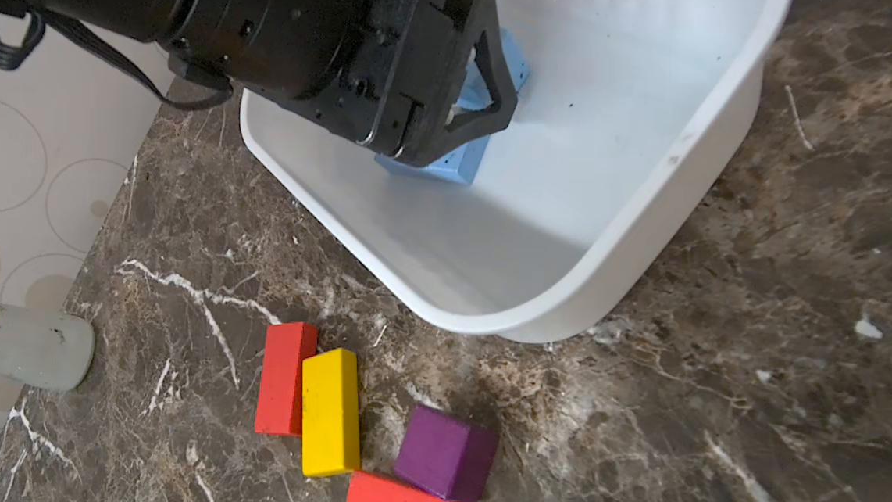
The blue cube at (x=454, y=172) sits 0.264 m from the camera.
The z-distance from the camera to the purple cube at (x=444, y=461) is 0.212 m.
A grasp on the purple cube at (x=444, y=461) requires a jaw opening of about 0.039 m.
